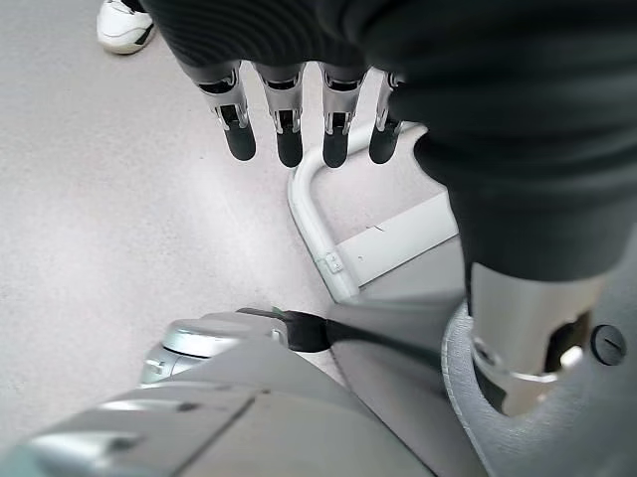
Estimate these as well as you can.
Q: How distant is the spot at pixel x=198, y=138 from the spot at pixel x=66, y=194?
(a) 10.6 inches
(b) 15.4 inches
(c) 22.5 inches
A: a
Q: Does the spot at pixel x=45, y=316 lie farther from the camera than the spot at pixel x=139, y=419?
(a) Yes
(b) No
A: a
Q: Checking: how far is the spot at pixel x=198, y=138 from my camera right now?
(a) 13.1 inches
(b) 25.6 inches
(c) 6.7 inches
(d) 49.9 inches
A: b
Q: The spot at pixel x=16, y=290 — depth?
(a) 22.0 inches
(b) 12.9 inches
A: a
